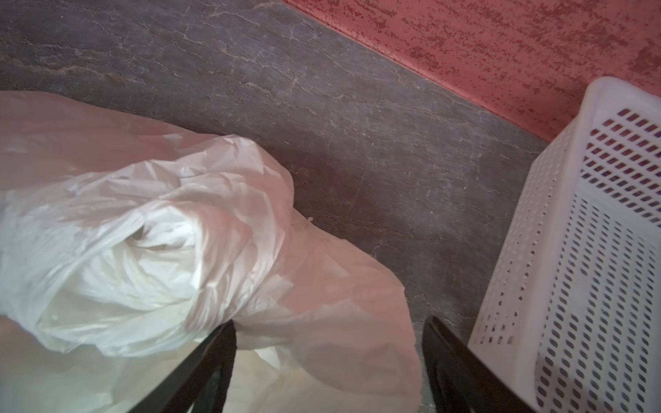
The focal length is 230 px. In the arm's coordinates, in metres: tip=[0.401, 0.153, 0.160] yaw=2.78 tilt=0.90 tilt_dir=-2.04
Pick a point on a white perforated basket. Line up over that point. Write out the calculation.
White perforated basket: at (565, 337)
Spot straight below the gripper: (308, 324)
Gap right in the image ≈ 0.275 m
Gap up in the image ≈ -0.012 m
Image right, in the arm's axes = (cos(yaw), sin(yaw)) = (cos(2.78), sin(2.78)) = (-0.935, 0.354)
Image up, in the arm's axes = (-sin(yaw), cos(yaw)) = (-0.354, -0.935)
Move = gap right * image right + gap up * image up = 0.275 * (-0.935, 0.354) + (-0.012) * (-0.354, -0.935) = (-0.253, 0.109) m
New position = tip + move = (0.401, 0.153) + (-0.253, 0.109) = (0.148, 0.262) m
Length of the move = sqrt((-0.253)^2 + 0.109^2) = 0.275 m
Lined up to begin with (within 0.02 m)? 0.275 >= 0.02, so no
